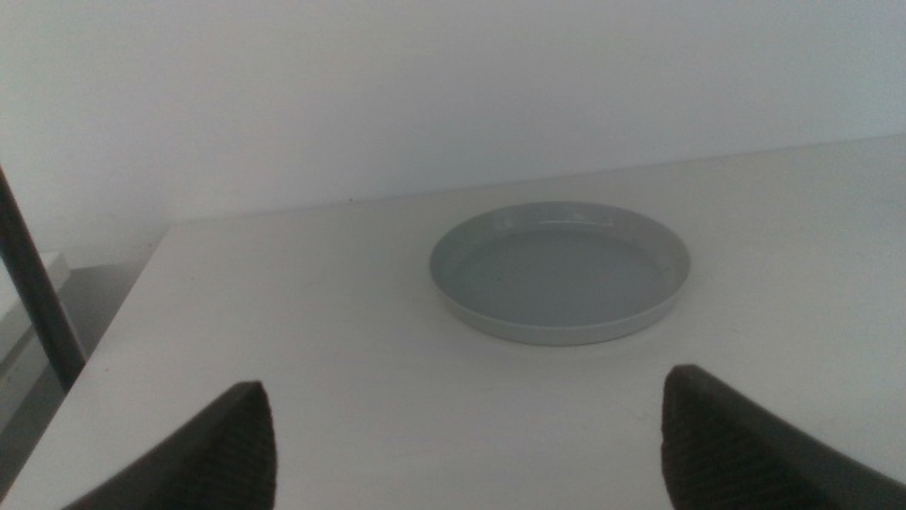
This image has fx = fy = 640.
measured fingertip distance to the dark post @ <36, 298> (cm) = 39
